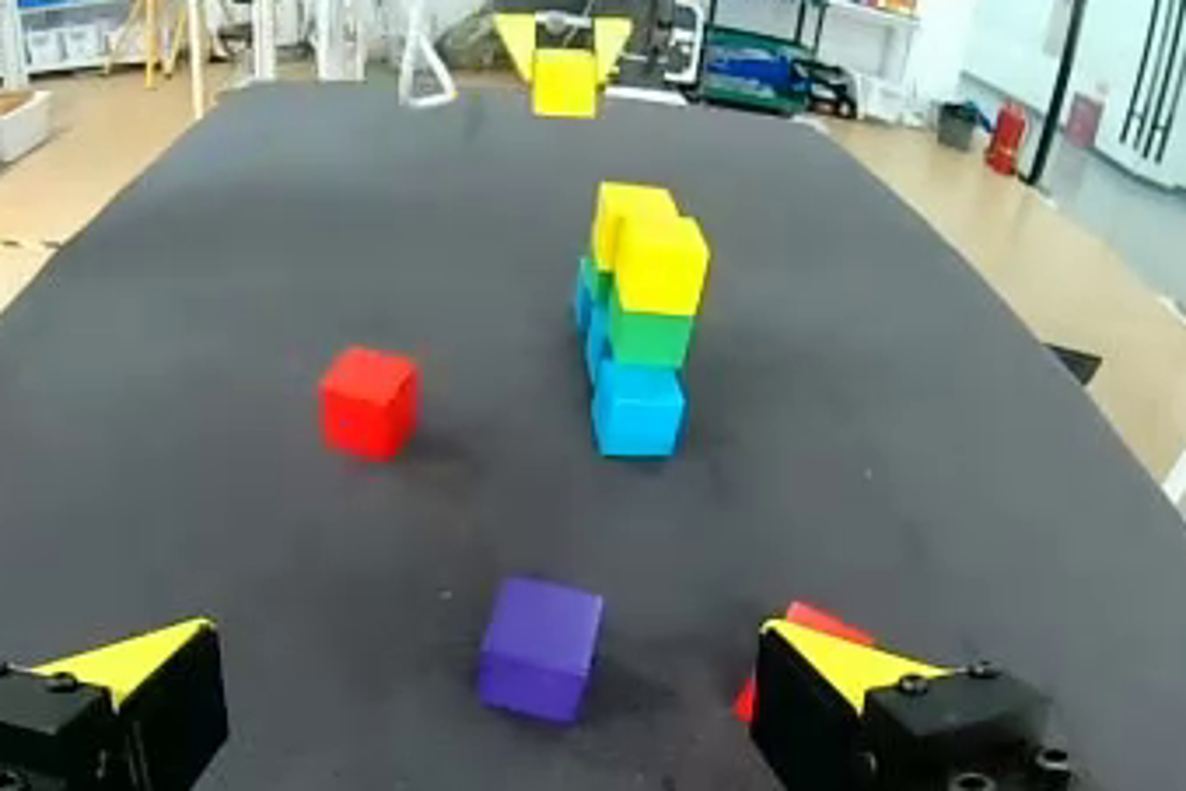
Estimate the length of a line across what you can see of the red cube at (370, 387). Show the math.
Actual size ~ 4.0 cm
Endpoints: (358, 452), (377, 352)
Apparent size = sqrt((377 - 358)**2 + (452 - 352)**2) = 102 px
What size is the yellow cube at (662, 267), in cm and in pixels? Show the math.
Actual size ~ 3.7 cm
Endpoints: (662, 218), (662, 313)
Apparent size = 313 - 218 = 95 px
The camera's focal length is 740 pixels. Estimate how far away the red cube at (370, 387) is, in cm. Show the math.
Depth = focal length * actual size / apparent size = 740 * 4.0 / 102 = 29.0 cm
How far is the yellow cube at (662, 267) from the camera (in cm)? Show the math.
Depth = focal length * actual size / apparent size = 740 * 3.7 / 95 = 28.8 cm
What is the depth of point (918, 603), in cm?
23.9
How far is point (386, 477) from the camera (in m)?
0.281
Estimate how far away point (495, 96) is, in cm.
77.1
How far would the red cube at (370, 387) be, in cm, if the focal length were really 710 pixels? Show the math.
Depth = focal length * actual size / apparent size = 710 * 4.0 / 102 = 27.8 cm
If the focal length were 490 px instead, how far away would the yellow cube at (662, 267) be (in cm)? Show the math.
Depth = focal length * actual size / apparent size = 490 * 3.7 / 95 = 19.1 cm
